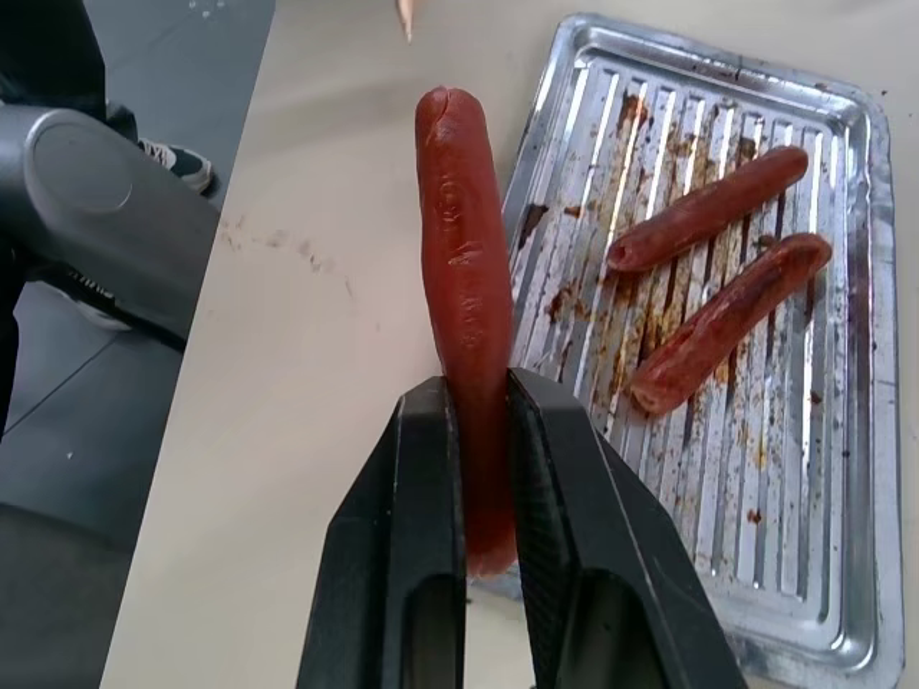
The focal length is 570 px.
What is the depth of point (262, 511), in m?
0.167
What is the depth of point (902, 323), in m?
0.208
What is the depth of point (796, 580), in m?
0.170
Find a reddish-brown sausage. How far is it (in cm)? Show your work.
Location: (464, 250)
Edges: (445, 90), (499, 572)
Span in pixels = √((499 - 445)² + (572 - 90)²) = 485 px
Real span ≈ 8.5 cm
Distance from the camera = focal length · real span / span in pixels = 570 · 8.5 / 485 = 10.0 cm
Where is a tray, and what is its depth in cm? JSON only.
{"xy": [773, 474], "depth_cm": 18.3}
